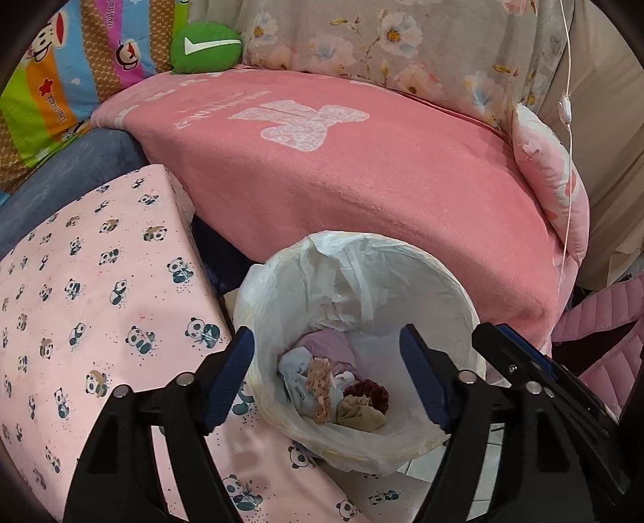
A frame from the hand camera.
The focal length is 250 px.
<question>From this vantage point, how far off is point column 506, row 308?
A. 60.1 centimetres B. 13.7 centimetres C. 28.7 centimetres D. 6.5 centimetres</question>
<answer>C</answer>
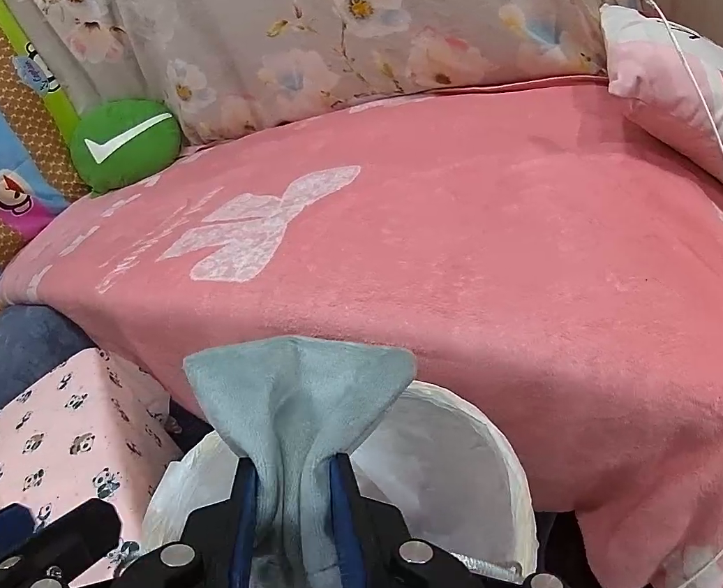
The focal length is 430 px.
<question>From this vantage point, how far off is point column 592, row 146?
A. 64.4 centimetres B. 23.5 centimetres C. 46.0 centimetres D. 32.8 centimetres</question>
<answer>C</answer>
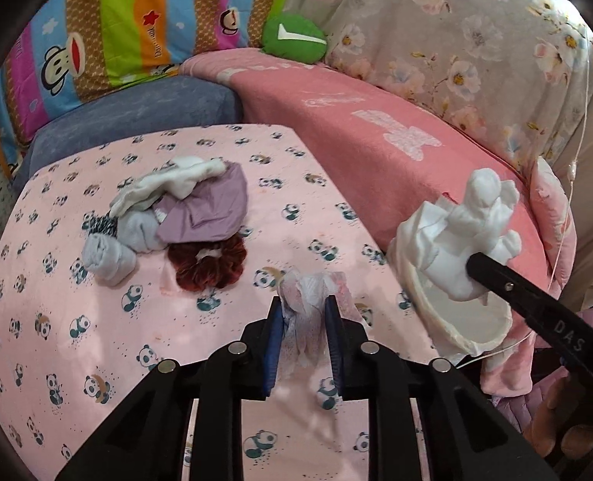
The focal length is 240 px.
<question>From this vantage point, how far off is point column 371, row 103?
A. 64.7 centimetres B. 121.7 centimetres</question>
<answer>A</answer>
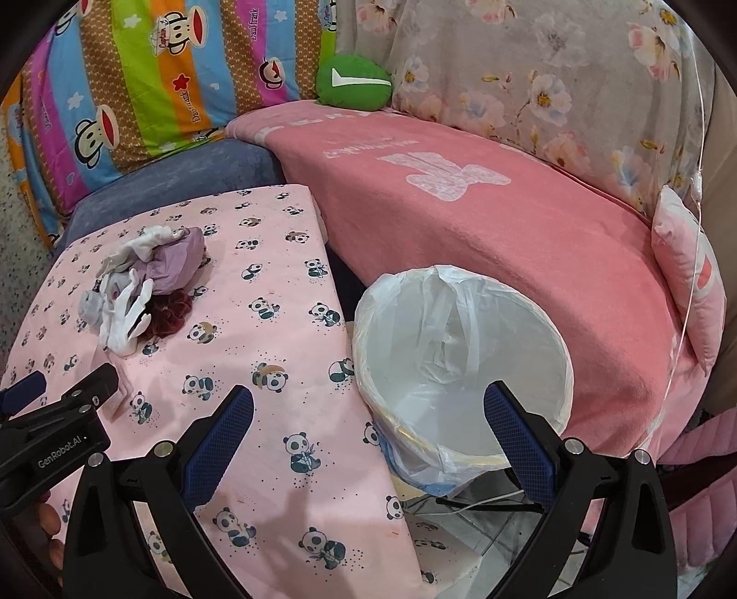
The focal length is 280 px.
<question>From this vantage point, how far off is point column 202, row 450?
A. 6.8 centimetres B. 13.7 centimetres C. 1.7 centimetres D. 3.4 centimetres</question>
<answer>A</answer>
